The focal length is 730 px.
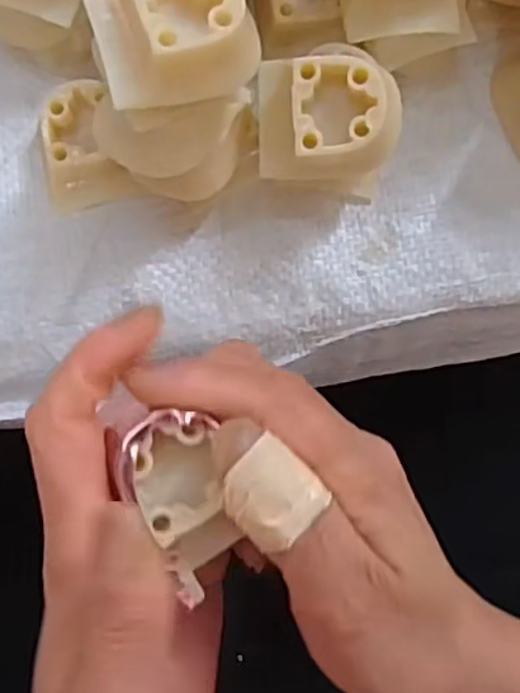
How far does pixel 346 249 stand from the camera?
270 millimetres

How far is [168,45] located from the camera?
190mm

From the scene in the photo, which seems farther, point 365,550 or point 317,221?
point 317,221

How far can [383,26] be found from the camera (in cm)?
24.3

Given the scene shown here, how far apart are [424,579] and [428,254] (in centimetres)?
12.7

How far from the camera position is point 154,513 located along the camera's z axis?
182 millimetres

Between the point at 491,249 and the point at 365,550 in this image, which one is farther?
the point at 491,249

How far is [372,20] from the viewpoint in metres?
0.241

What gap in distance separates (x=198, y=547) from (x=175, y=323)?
92mm

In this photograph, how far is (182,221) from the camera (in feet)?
0.869

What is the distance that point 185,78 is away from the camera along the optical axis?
7.76 inches

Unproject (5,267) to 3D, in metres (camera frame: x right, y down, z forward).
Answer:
(-0.091, -0.028, 0.257)

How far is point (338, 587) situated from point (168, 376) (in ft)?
0.219

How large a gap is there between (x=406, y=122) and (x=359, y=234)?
47 millimetres

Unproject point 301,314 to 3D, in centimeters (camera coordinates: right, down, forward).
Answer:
(1.5, -1.2, 26.8)

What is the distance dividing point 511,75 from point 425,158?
4.8 cm

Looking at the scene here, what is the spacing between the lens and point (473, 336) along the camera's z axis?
0.308 m

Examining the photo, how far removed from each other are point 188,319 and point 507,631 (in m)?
0.144

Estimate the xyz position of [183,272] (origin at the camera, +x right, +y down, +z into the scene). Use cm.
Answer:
(-2.8, -2.7, 26.4)

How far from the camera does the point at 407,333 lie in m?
0.287
